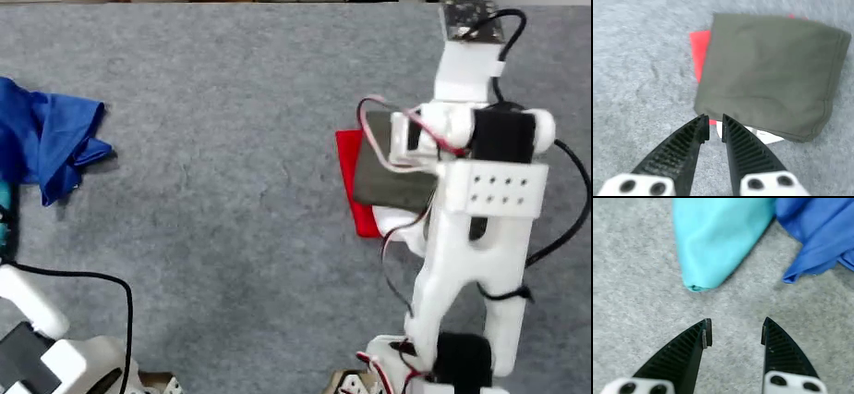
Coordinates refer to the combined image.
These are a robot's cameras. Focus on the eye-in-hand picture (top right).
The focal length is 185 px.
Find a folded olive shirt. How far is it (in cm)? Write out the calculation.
Location: (768, 69)
Opposite edges: (706, 55), (835, 89)
Size in pixels = √((835 - 706)² + (89 - 55)²) = 133 px
Physical size ≈ 19.4 cm
Distance = focal length · physical size / size in pixels = 185 · 19.4 / 133 = 27.0 cm
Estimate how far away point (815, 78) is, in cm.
26.3
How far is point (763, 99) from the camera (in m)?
0.271
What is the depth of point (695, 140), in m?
0.108
